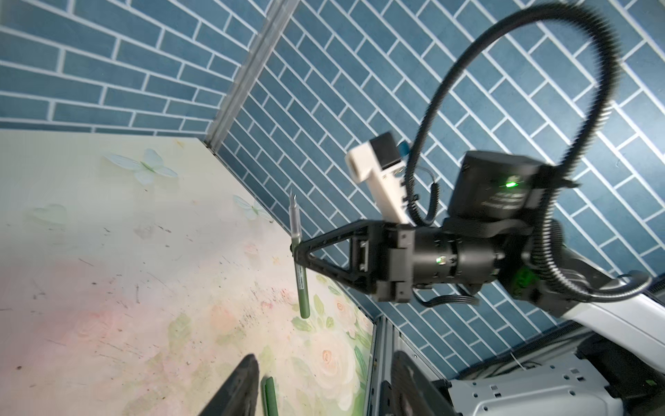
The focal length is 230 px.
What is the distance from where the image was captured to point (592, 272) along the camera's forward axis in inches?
7.81

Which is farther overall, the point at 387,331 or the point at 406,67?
the point at 387,331

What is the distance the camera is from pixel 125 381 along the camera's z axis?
0.837ft

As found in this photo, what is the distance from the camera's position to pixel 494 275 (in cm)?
21.2

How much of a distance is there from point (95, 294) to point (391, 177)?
1.212 ft

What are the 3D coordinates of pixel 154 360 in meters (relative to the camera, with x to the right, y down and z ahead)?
(-0.207, 0.151, 0.284)

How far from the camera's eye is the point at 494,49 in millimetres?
477

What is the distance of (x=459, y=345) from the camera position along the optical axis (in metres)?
0.688

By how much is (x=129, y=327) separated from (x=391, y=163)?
0.354 meters

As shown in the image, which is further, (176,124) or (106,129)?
(176,124)

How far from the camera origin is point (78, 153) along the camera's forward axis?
0.385 m

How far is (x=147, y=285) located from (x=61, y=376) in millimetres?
119

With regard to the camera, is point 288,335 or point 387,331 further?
point 387,331

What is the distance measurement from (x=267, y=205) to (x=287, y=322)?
0.384 m

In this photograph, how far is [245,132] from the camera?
0.692 metres

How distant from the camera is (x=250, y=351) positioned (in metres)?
0.373

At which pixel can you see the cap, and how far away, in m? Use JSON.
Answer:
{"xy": [269, 396], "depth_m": 0.339}

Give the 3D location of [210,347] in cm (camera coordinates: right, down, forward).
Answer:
(-16.3, 16.1, 33.5)
